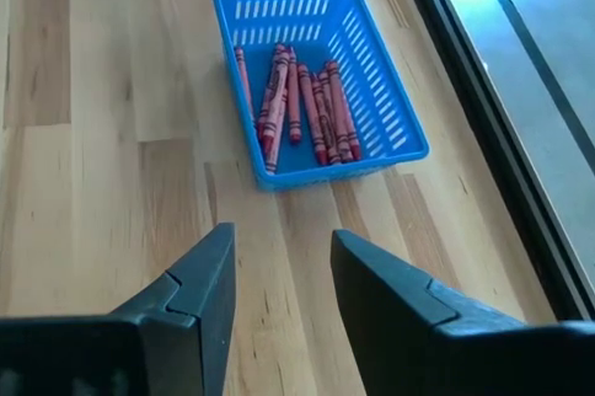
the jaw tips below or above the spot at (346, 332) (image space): above
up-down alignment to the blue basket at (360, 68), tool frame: up by 0.025 meters
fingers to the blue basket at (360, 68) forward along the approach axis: 0.216 meters
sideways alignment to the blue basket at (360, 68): right by 0.068 meters
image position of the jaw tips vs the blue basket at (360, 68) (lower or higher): lower
